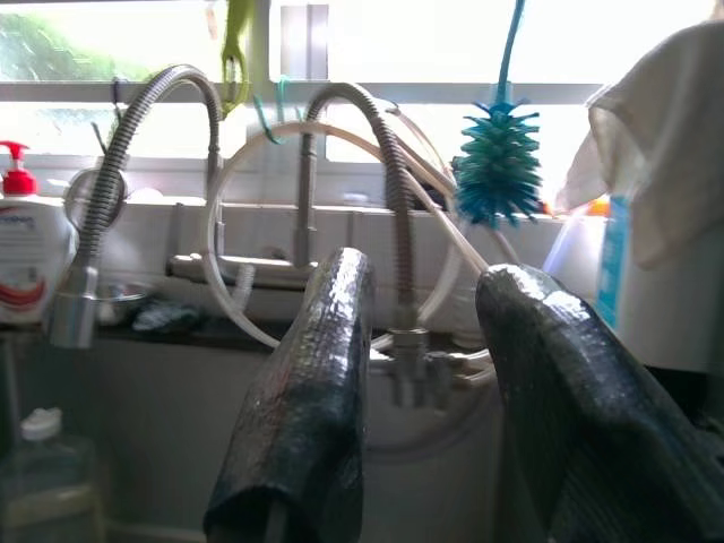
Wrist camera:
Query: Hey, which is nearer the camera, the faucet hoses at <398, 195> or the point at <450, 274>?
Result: faucet hoses at <398, 195>
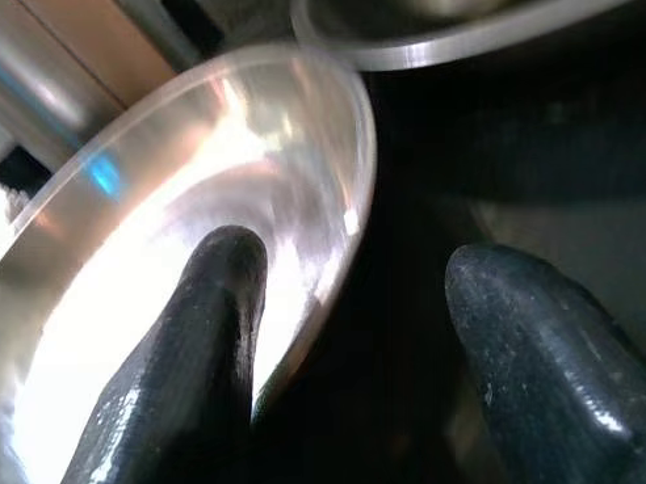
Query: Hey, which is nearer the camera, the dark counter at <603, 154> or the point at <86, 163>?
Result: dark counter at <603, 154>
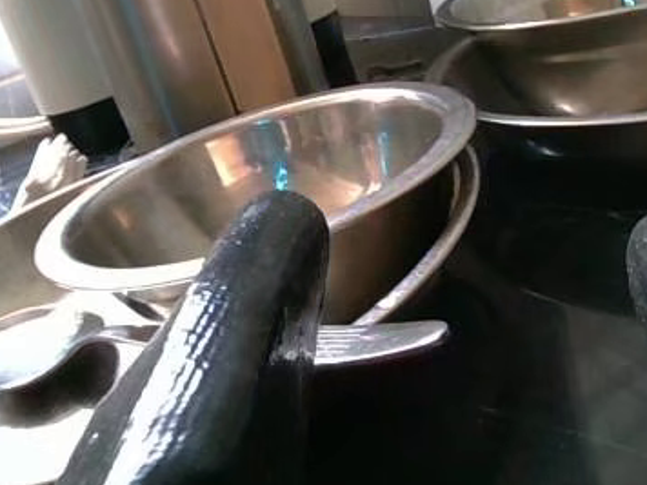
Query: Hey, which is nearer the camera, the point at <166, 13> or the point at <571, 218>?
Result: point at <571, 218>
